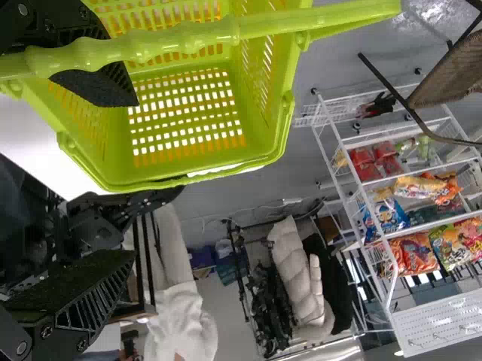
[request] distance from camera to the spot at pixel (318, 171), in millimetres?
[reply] 2906mm
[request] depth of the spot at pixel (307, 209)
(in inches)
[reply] 150.9in
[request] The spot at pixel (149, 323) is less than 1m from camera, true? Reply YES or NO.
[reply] NO
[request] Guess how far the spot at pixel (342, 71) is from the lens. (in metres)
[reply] 1.697m
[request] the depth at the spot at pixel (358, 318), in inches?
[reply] 142.3in
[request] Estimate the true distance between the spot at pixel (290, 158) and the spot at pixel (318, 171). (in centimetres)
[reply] 51.5cm
